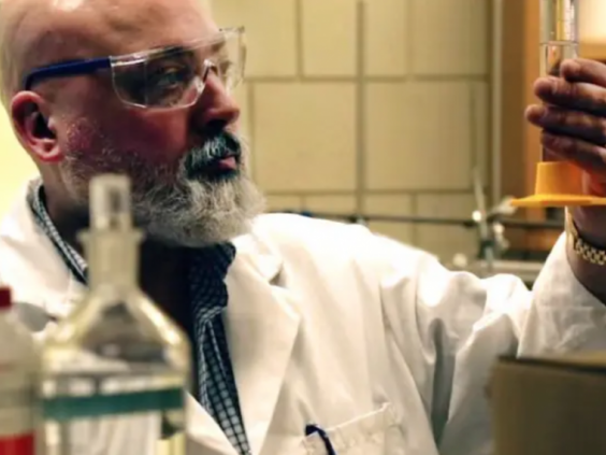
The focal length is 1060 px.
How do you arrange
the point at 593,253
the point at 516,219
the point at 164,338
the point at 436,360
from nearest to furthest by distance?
the point at 164,338 < the point at 593,253 < the point at 436,360 < the point at 516,219

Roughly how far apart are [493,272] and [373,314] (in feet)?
1.90

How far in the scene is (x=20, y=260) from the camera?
4.42 ft

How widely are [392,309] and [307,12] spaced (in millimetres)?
980

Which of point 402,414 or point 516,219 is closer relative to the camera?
point 402,414

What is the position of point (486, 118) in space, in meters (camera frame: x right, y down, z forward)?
(0.40, -0.24, 2.29)

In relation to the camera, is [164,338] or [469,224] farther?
[469,224]

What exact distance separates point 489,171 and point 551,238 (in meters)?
0.33

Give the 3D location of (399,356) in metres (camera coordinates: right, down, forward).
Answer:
(0.13, 0.17, 1.42)

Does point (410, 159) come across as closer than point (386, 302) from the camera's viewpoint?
No

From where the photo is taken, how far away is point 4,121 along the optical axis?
7.12ft

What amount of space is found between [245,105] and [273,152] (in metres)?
0.11

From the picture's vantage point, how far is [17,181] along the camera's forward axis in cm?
219

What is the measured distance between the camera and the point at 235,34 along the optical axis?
1417 millimetres

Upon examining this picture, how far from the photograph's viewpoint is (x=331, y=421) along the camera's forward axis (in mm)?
1333

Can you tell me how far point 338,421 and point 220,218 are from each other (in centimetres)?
30

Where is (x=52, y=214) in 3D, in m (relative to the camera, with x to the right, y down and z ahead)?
(-0.34, -0.02, 1.44)

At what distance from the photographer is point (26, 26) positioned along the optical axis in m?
1.39

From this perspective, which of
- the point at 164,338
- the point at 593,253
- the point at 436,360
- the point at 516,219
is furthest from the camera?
the point at 516,219

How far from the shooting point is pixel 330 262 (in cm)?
150

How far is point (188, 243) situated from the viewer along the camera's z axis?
1353 mm

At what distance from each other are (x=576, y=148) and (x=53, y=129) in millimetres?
717

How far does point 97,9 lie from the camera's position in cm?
136
